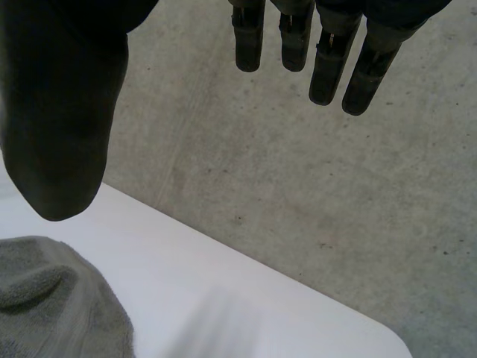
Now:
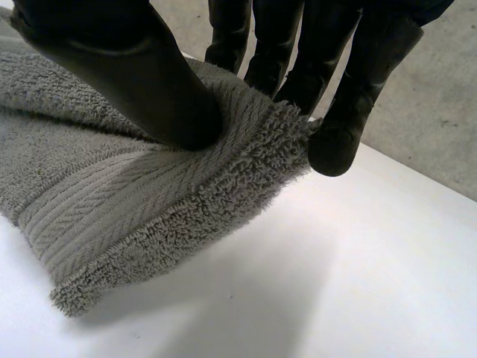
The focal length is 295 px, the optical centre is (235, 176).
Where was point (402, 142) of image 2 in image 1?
[292, 260]
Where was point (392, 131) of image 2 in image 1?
[284, 252]
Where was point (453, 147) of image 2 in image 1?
[331, 265]
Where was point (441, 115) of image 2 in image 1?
[319, 239]
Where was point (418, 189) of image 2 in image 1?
[309, 313]
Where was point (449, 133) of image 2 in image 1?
[327, 254]
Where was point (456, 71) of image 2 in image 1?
[325, 205]
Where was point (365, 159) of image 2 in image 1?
[264, 286]
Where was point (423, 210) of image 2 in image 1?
[315, 345]
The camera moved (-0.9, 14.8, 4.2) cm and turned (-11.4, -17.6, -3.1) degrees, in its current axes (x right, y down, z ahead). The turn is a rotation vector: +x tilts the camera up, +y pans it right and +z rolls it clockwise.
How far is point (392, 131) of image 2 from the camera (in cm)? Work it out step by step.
In image 1: (284, 252)
Lens distortion: small
Corrected for the turn = (284, 252) rotated by (11.4, 17.6, 3.1) degrees = (379, 201)
Parallax in y = 201 - 131 = 70 px
Pixels from centre = 201 - 176 = 25 px
Depth = (focal length · move down - pixels from centre · move ahead) / parallax = (295 · 14.8 - 25 · 4.2) / 70 = (4366 - 105) / 70 = 4261 / 70 = 60.9 cm
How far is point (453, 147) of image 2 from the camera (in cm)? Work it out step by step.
In image 1: (331, 265)
Lens distortion: small
Corrected for the turn = (331, 265) rotated by (11.4, 17.6, 3.1) degrees = (435, 221)
Parallax in y = 221 - 147 = 74 px
Pixels from centre = 221 - 176 = 45 px
Depth = (focal length · move down - pixels from centre · move ahead) / parallax = (295 · 14.8 - 45 · 4.2) / 74 = (4366 - 189) / 74 = 4177 / 74 = 56.4 cm
